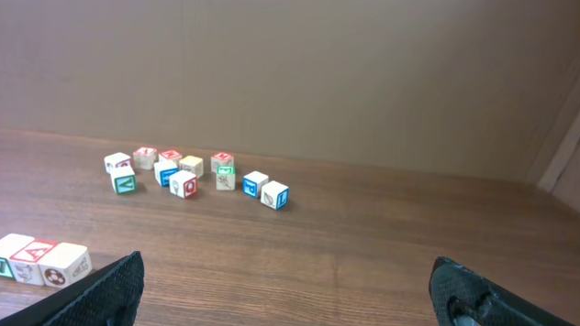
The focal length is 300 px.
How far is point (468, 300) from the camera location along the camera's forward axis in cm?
7.6

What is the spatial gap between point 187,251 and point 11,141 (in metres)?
0.500

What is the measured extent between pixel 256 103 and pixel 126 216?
1.018ft

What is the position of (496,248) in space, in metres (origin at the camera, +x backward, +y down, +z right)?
(-0.426, 0.123, 0.296)

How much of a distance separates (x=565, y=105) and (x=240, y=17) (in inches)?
25.15

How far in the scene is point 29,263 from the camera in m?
0.285

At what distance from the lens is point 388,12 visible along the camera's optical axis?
0.514 m

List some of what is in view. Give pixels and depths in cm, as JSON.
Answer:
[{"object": "red-letter cube", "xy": [33, 259], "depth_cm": 28.7}]

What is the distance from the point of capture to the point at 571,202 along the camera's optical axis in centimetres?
57.9

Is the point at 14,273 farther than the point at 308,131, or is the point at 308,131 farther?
the point at 308,131

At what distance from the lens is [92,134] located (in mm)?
628

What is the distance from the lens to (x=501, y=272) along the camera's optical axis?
0.382 meters

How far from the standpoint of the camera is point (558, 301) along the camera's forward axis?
34.8 cm

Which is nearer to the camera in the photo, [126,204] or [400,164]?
[126,204]

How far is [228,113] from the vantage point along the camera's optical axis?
60.0cm

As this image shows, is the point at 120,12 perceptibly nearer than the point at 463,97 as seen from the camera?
Yes

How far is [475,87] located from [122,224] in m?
0.642

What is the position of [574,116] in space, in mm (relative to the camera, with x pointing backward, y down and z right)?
(-583, -91, 556)
